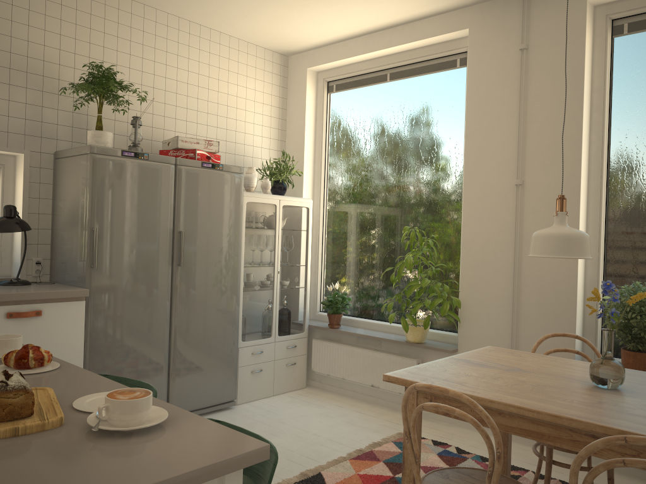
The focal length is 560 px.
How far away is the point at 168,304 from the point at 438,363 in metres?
1.98

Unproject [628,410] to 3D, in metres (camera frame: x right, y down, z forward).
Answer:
(0.96, 0.54, 1.75)

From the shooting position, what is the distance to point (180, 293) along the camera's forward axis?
12.1 ft

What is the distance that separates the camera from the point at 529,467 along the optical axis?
3.18 metres

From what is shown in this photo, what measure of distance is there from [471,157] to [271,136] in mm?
1880

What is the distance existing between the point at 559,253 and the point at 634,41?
80.3 inches

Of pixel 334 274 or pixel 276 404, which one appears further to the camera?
pixel 334 274

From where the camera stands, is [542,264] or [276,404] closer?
[542,264]

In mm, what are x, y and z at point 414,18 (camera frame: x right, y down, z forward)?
(674, -1611, 4105)

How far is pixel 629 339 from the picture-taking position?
3.05m

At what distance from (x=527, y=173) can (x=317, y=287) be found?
7.00ft

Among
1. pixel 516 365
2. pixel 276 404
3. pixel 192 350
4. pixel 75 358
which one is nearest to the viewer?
pixel 516 365

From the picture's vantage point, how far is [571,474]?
1.43 meters

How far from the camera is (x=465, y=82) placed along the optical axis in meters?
4.07

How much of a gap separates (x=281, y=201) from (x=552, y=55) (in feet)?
7.11

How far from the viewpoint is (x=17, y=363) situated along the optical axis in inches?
61.3

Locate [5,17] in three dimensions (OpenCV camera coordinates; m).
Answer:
(-1.90, -1.32, 3.35)

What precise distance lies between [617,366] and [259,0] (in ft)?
10.5

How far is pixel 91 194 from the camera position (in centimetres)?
324

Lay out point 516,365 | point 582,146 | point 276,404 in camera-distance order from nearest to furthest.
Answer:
point 516,365 < point 582,146 < point 276,404

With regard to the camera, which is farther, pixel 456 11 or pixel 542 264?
pixel 456 11

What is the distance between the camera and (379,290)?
179 inches

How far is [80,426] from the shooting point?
1147 mm
